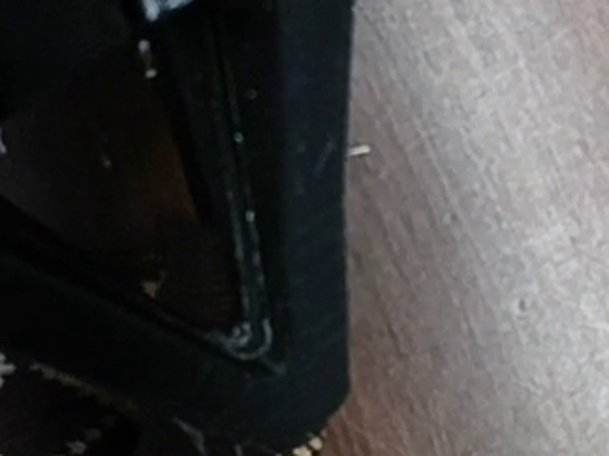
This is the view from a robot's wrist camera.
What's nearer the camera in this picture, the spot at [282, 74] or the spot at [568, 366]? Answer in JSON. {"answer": "spot at [282, 74]"}
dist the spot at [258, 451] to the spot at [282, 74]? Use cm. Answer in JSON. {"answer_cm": 5.5}
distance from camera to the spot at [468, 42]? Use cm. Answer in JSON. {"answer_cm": 10.3}
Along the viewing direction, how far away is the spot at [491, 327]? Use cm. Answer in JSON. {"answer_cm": 9.8}
